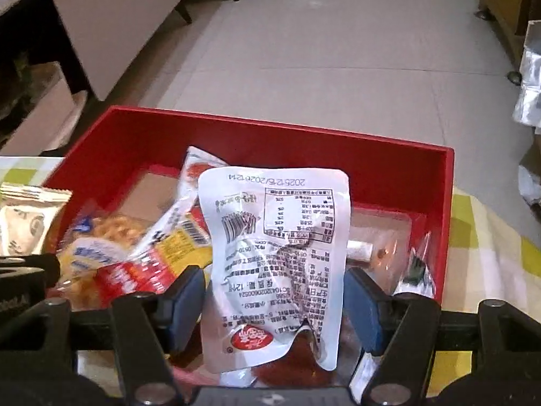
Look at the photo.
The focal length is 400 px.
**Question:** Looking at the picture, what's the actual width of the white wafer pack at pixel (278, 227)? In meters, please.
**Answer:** The span of the white wafer pack at pixel (278, 227) from edge to edge is 0.048 meters.

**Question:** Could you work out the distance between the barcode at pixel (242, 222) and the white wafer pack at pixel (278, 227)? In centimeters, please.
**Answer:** The Euclidean distance from the barcode at pixel (242, 222) to the white wafer pack at pixel (278, 227) measures 1.3 centimeters.

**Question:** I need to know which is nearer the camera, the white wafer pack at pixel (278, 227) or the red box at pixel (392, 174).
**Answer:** Comparing the white wafer pack at pixel (278, 227) with the red box at pixel (392, 174), the nearer to the camera is the white wafer pack.

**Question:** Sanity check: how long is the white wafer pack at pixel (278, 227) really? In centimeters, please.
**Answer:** The longest measurement of the white wafer pack at pixel (278, 227) is around 7.1 centimeters.

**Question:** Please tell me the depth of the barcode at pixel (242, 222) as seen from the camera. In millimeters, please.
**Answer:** The barcode at pixel (242, 222) appears at a camera distance of 145 millimeters.

